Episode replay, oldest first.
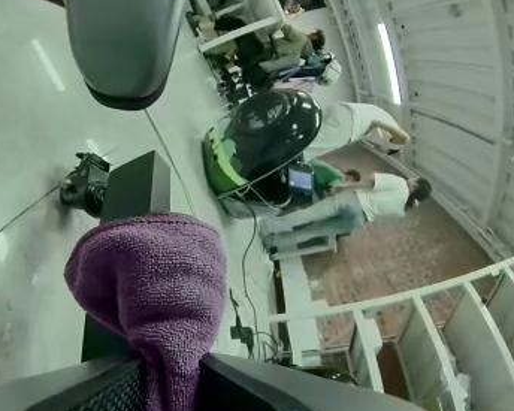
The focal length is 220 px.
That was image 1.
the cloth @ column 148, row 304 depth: 65 millimeters
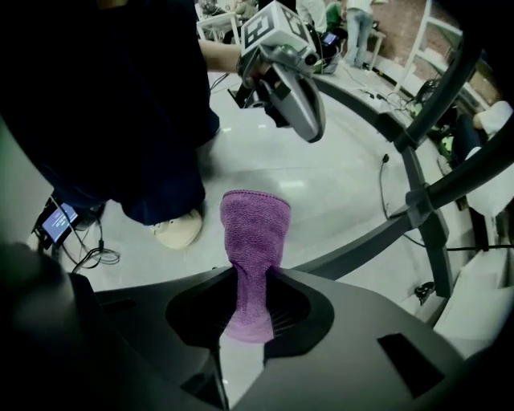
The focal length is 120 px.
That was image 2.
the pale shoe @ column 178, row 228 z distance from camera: 244 millimeters
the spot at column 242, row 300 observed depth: 67 millimeters
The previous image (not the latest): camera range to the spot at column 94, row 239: 66 millimeters
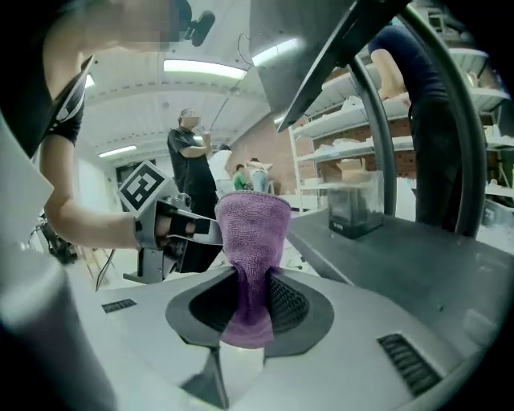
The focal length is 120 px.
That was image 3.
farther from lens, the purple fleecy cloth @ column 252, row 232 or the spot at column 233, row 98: the spot at column 233, row 98
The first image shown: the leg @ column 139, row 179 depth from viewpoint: 154 millimeters
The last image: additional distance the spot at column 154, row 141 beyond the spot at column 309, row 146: 971 millimeters
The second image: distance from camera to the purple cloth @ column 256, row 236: 85 millimeters
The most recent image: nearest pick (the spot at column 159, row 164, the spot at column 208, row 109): the spot at column 208, row 109
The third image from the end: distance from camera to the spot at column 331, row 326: 2044 millimeters
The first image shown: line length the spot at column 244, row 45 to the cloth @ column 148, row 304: 2678 millimeters
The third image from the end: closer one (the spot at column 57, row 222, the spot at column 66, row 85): the spot at column 57, row 222
